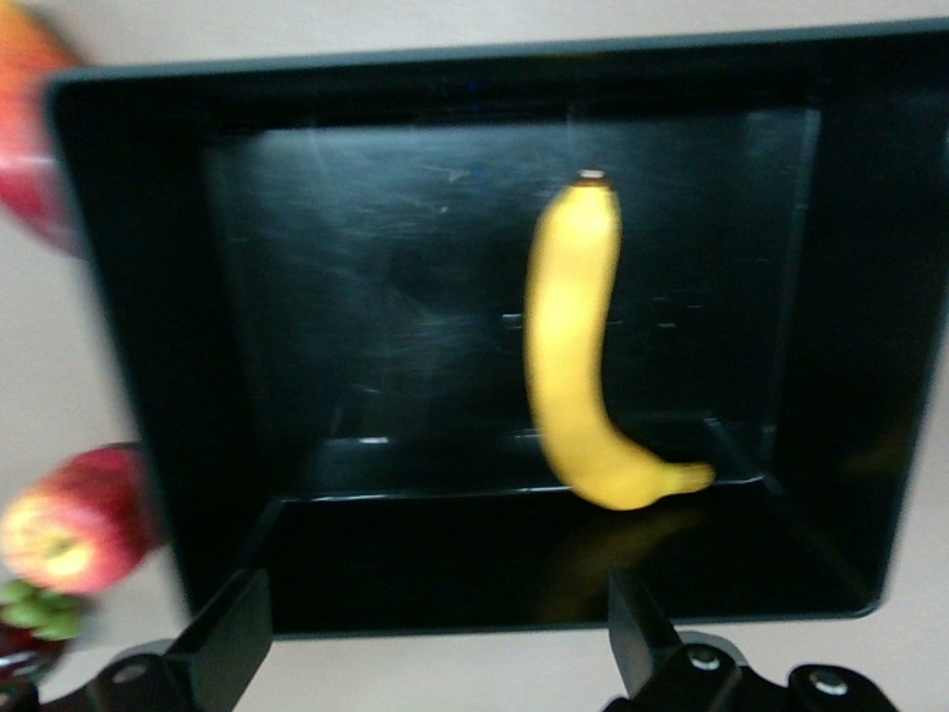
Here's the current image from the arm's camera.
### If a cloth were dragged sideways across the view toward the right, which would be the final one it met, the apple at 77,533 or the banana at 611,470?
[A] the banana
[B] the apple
A

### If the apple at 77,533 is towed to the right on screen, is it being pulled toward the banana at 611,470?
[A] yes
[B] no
A

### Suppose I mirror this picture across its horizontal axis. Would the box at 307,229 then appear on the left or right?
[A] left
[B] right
A

